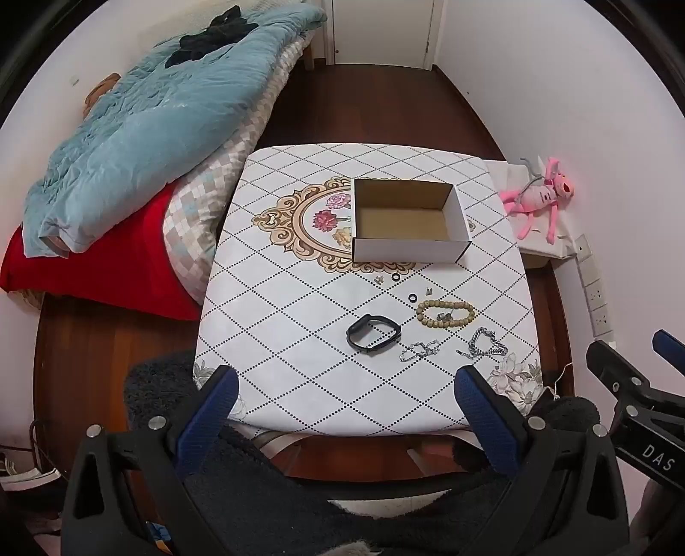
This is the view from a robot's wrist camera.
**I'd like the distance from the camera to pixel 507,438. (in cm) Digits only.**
6.2

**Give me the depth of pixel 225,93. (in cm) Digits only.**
46.4

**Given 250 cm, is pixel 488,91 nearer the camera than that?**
yep

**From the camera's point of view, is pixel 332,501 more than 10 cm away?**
yep

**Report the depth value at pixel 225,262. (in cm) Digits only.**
42.5

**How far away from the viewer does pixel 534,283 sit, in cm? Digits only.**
87.9

